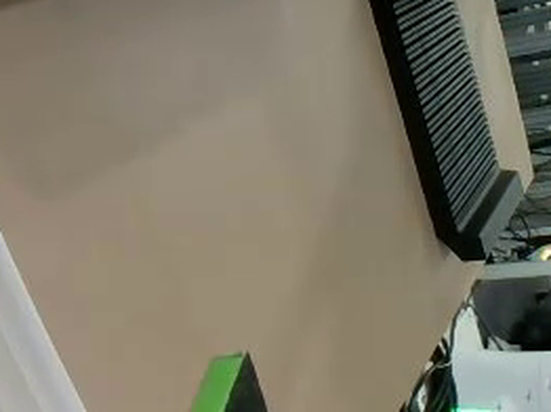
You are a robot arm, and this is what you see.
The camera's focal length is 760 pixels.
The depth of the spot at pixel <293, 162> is 59.1 cm.
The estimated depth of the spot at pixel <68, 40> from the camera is 41.5 cm.
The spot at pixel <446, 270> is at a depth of 80.8 cm.
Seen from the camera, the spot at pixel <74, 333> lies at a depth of 40.1 cm.
